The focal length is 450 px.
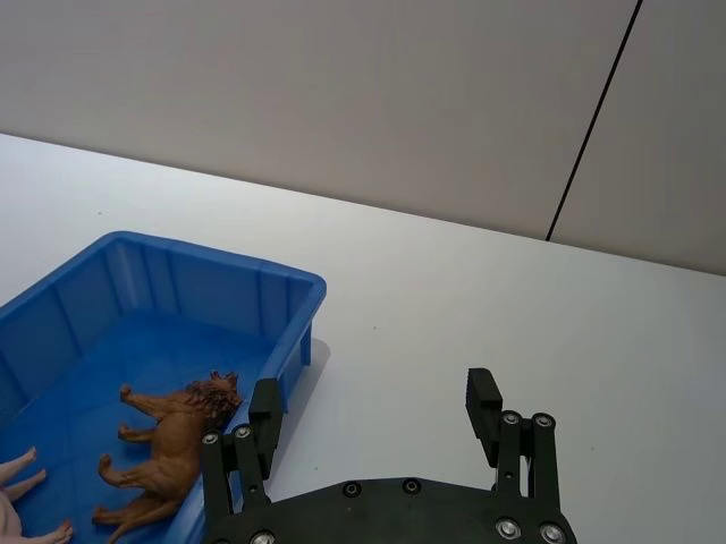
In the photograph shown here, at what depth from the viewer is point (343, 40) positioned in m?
0.47

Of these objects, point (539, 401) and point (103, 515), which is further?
point (539, 401)

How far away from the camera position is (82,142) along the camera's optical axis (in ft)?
2.02

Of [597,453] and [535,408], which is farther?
[535,408]

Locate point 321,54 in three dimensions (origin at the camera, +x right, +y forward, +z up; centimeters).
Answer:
(-4.3, 48.7, 23.9)

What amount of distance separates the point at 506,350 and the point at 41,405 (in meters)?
0.35

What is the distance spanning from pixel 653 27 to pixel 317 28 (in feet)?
1.07

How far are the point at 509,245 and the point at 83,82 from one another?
570mm

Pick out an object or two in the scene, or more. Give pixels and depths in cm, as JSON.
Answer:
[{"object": "brown lion doll", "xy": [171, 448], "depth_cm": 25.5}]

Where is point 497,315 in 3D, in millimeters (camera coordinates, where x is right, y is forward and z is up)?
(129, 422, -41)

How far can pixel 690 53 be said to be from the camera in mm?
413

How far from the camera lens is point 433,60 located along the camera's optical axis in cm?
46.5

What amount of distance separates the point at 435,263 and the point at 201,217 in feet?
0.88

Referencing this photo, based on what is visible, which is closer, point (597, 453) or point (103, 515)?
point (103, 515)

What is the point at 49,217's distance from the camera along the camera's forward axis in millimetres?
480

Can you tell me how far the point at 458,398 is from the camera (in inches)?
13.50

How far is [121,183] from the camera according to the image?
55.0cm

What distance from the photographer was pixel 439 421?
32.5 centimetres
